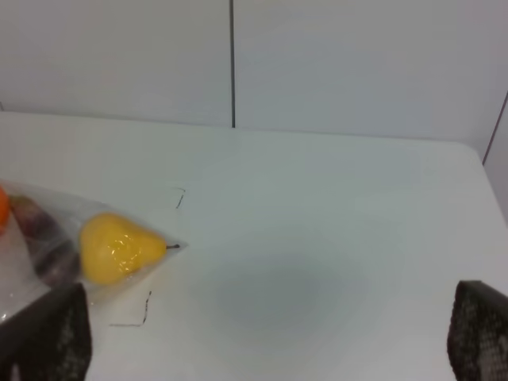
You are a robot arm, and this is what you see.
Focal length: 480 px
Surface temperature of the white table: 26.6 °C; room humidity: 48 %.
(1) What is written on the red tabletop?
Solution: The tabletop is white rather than red, and no writing is visible on it.
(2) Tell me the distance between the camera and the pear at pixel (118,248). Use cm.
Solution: approx. 51.3 centimeters
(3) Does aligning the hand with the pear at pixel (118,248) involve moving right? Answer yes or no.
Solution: no
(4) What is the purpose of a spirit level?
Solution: A spirit level shows whether a surface is perfectly horizontal or vertical.
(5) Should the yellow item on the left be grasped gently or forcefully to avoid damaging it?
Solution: Gently
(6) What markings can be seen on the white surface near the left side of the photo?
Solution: Thin dark corner lines
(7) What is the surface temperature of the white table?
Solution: 26.6 °C
